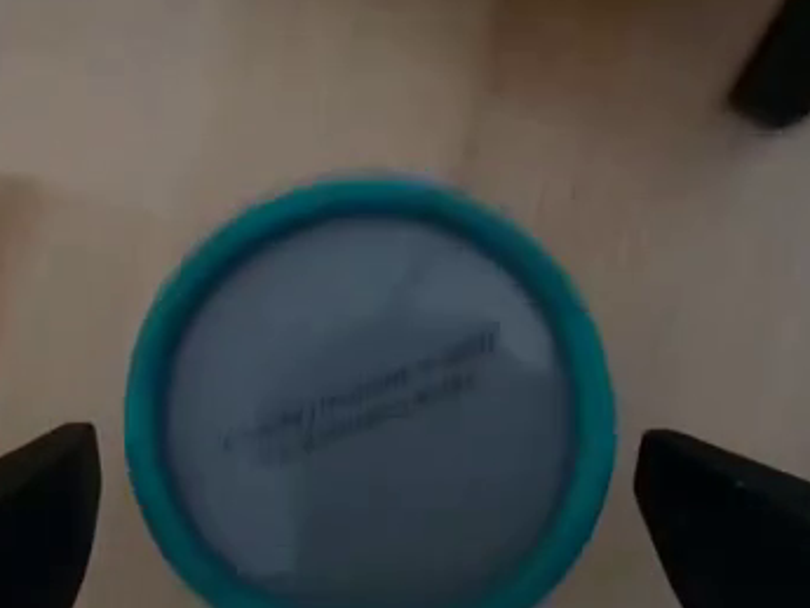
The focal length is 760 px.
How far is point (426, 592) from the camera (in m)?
0.097
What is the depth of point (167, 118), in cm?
14.3
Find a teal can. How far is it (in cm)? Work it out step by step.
Pixel: (367, 419)
Endpoints: (125, 423), (613, 423)
Size in the image = 613 - 125 = 488 px
Physical size ≈ 6.4 cm
Distance from the camera = focal length * physical size / size in the image = 760 * 6.4 / 488 = 10.0 cm
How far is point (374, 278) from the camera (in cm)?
10.2
